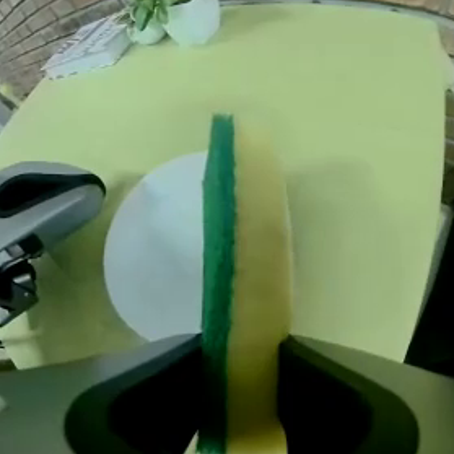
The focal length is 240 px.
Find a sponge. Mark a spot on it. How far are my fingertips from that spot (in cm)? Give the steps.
Where the fingertips would meet: at (231, 334), depth ≈ 10.7 cm
Sponge: at (244, 192), depth ≈ 10.6 cm
Ahead = object depth - fingertip depth = 10.6 - 10.7 = -0.1 cm
Right of the fingertips ≈ 0.6 cm
Down from the fingertips ≈ -6.5 cm
Total distance = sqrt(ahead^2 + right^2 + down^2) = sqrt((-0.1)^2 + 0.6^2 + (-6.5)^2) = 6.5 cm
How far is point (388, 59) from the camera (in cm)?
22.1
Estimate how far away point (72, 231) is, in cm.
17.3
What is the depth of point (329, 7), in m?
0.290
